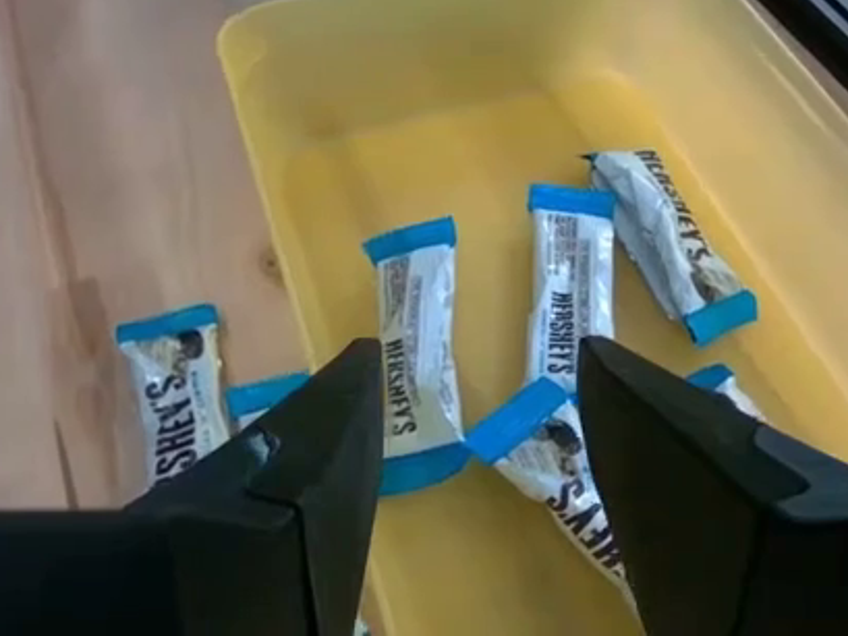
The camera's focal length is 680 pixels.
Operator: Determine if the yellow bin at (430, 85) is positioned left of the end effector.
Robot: yep
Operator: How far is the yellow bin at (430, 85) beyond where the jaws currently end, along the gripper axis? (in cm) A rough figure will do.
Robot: 19 cm
